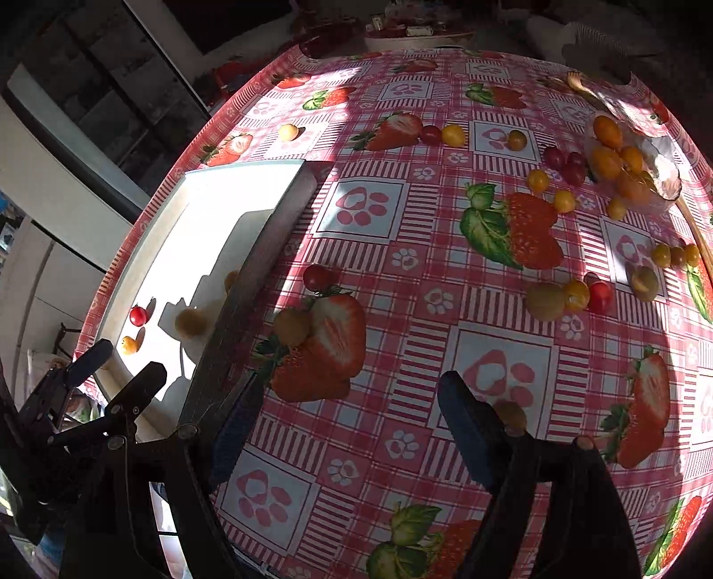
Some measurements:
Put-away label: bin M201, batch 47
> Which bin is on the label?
The label says bin M201.
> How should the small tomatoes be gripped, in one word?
Gently
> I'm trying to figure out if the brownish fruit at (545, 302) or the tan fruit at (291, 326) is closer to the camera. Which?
The brownish fruit.
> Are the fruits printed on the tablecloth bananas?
No, they're strawberries.
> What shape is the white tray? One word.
Rectangular
